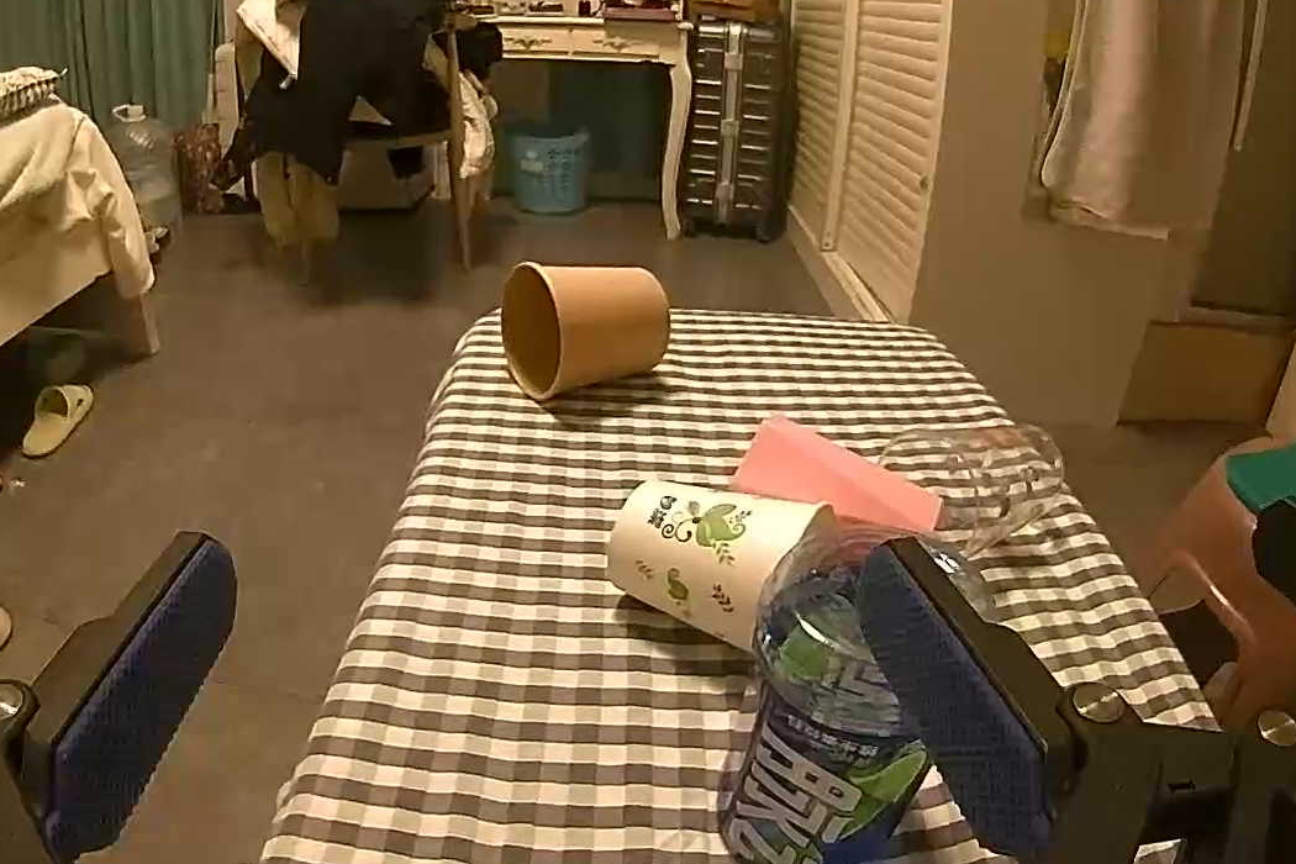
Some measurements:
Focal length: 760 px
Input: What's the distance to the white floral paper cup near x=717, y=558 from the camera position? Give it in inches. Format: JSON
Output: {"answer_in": 10.9}
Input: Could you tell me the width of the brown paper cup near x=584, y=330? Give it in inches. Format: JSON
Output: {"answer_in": 3.0}
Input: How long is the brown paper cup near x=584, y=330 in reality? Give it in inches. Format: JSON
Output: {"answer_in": 4.5}
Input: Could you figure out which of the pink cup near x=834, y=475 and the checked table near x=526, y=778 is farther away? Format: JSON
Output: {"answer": "pink cup"}
